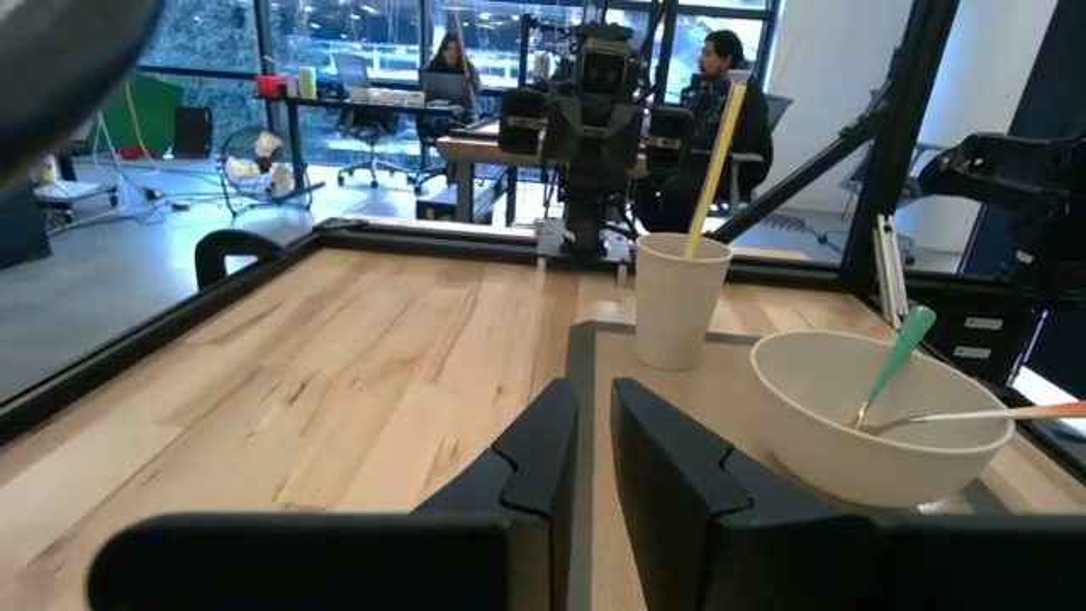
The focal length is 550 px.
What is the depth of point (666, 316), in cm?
49.5
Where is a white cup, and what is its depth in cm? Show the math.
Pixel: (679, 306)
Edge pixels: (682, 235), (682, 369)
Apparent span = 369 - 235 = 134 px
Actual span ≈ 12.9 cm
Distance from the camera = focal length × actual span / apparent span = 550 × 12.9 / 134 = 52.9 cm
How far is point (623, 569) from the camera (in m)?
0.298
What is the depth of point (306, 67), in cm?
437.7
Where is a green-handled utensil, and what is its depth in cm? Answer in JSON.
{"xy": [900, 340], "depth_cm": 40.7}
